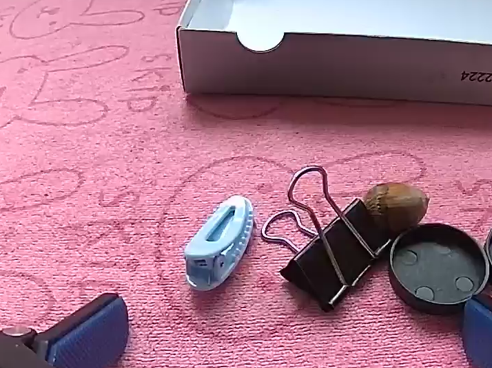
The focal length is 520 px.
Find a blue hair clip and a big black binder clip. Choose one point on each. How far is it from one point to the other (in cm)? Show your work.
Blue hair clip: pixel (217, 241), depth ~ 16.6 cm
Big black binder clip: pixel (336, 250), depth ~ 16.2 cm
Difference in the image plane ~ 3.9 cm
Depth difference = 16.6 - 16.2 = 0.4 cm
Distance = sqrt(difference in the image plane**2 + depth difference**2) = sqrt(3.9**2 + 0.4**2) = 3.9 cm
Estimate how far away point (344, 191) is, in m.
0.20
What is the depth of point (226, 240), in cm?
16.1
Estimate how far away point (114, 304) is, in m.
0.13
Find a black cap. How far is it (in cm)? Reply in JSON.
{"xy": [437, 267], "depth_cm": 16.7}
